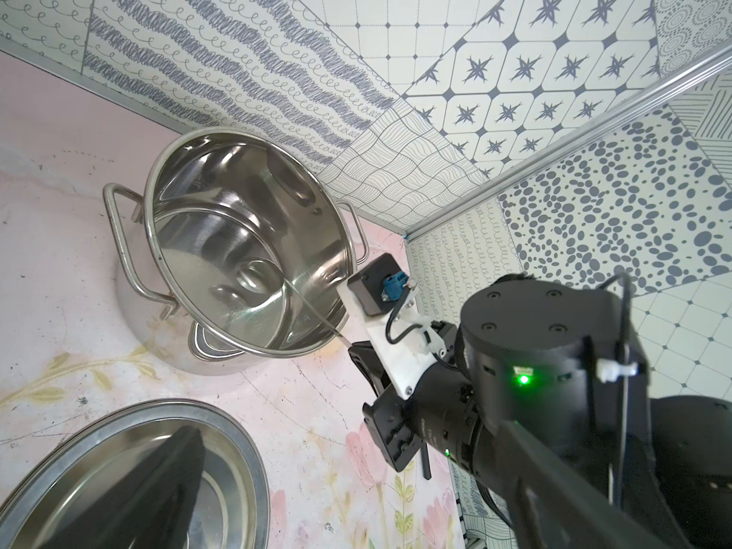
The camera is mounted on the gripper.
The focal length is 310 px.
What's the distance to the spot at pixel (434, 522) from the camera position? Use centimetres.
62.1 cm.

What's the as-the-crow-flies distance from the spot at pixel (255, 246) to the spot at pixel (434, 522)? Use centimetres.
60.5 cm.

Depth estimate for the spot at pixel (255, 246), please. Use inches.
20.5 in.

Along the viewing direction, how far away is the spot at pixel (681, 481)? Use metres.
0.150 m.

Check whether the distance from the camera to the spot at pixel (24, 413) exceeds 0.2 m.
Yes.

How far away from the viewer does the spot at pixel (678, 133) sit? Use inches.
24.4 in.

